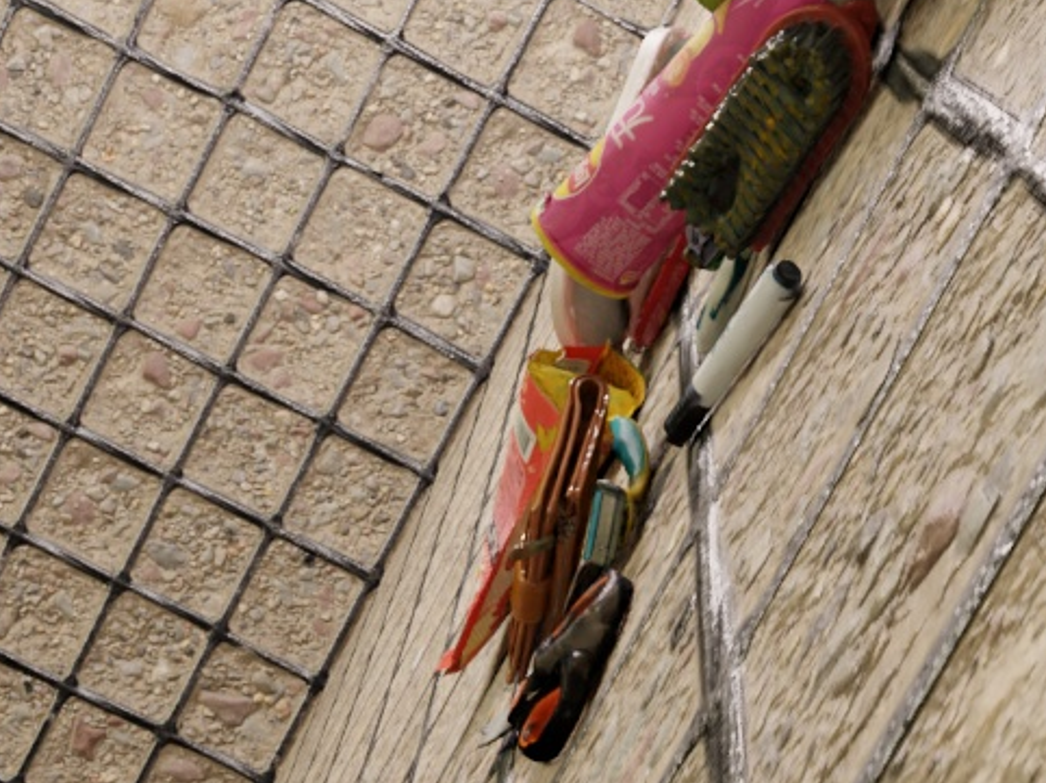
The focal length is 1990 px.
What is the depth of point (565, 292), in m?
1.304
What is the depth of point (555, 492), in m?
1.197
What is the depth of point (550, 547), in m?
1.006
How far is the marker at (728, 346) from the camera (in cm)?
90.5
